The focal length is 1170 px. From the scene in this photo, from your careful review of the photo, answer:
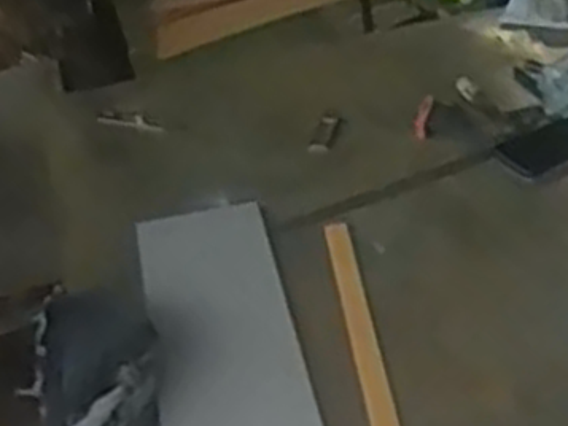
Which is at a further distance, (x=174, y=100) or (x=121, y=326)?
(x=174, y=100)

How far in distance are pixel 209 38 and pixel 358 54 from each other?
776 mm

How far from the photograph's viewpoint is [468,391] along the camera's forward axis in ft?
3.75

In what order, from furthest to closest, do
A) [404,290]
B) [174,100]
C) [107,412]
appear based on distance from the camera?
1. [174,100]
2. [404,290]
3. [107,412]

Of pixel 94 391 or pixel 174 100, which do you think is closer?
pixel 94 391

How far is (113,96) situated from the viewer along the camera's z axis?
1652 mm

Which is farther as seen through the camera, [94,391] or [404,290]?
[404,290]

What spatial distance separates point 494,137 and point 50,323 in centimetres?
59.4

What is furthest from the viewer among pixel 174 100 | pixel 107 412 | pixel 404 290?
pixel 174 100

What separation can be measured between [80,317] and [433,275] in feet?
1.27

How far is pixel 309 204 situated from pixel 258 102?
33.9cm

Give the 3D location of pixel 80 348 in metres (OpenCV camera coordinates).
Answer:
(-0.203, 0.136, 1.210)

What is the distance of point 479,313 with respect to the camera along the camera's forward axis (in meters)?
1.25

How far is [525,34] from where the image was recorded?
1740mm

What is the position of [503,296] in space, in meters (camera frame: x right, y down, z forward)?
(0.240, 0.091, 1.265)

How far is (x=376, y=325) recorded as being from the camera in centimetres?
123.8

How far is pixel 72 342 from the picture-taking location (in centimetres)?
122.9

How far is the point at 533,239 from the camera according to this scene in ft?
4.37

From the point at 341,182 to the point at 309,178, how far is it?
44 millimetres

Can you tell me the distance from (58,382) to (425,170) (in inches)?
20.50

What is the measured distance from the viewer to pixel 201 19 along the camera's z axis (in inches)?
94.83

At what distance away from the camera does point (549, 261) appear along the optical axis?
1.29 meters

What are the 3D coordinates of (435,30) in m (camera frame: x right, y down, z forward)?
(0.234, -0.283, 1.785)
